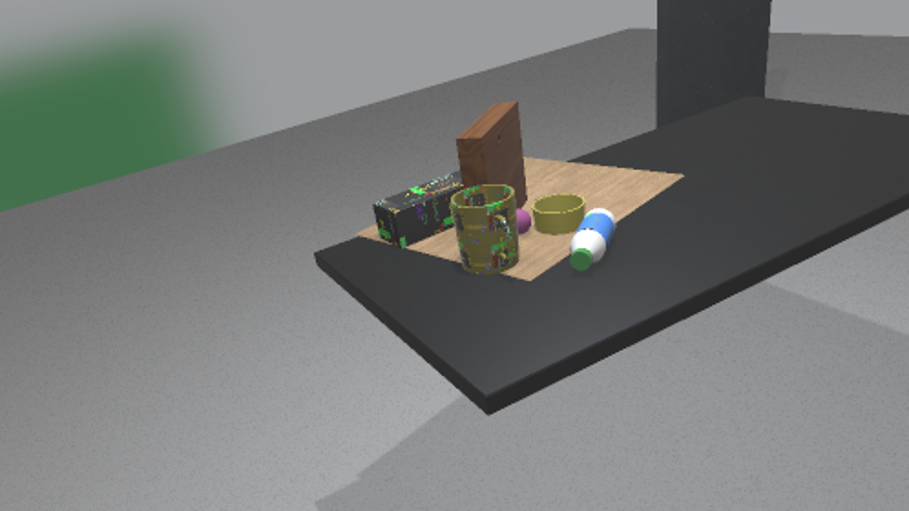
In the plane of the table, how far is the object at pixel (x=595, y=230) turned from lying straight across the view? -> Approximately 68°.
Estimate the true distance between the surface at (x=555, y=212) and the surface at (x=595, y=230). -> Approximately 19.8cm.
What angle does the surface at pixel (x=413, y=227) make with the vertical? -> Approximately 0°.
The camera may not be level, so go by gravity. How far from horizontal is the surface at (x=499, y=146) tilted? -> Approximately 90°.
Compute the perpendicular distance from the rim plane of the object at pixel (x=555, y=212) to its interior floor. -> Approximately 3.6cm.
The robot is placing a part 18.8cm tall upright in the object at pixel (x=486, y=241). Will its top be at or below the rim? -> No.
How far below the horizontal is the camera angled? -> Approximately 24°.
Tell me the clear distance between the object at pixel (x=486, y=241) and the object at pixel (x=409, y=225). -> Approximately 11.9cm.
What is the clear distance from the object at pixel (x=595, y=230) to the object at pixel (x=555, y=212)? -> Approximately 3.0cm.
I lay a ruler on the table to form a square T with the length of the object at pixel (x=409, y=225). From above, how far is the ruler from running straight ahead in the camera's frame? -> Approximately 36°.
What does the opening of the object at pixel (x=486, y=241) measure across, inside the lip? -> Approximately 8.8cm.
